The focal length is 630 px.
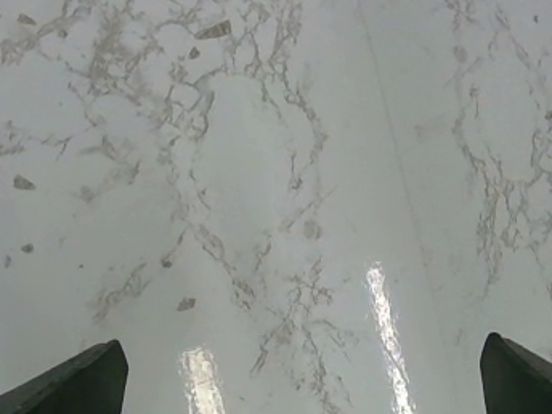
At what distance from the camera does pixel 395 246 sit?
41.4 cm

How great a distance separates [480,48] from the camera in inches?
19.31

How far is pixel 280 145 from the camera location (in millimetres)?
397

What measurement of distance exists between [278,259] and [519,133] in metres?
0.234

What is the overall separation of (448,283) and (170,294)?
0.193 metres

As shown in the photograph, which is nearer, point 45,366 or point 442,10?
point 45,366

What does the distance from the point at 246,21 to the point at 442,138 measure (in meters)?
0.159

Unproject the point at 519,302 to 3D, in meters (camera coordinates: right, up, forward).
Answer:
(0.178, -0.070, 0.448)

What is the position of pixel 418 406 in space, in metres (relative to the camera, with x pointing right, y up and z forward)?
(0.092, -0.129, 0.392)

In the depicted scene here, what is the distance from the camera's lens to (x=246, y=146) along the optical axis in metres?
0.387

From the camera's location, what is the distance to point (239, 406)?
346mm

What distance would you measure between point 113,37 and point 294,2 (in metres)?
0.125

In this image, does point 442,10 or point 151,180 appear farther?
point 442,10

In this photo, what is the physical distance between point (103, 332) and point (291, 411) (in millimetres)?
116

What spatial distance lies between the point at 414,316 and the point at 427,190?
0.090 meters

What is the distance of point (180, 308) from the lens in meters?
0.346

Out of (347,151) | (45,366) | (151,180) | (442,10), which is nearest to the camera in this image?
(45,366)

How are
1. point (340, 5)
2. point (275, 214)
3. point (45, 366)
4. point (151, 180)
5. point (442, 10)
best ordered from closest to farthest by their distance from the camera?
1. point (45, 366)
2. point (151, 180)
3. point (275, 214)
4. point (340, 5)
5. point (442, 10)

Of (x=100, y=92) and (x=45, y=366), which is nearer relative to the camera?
(x=45, y=366)

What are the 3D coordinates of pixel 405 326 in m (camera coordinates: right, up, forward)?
(0.085, -0.078, 0.403)

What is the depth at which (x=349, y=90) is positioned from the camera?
429 mm

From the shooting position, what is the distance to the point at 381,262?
0.407m

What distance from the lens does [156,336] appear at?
0.337m
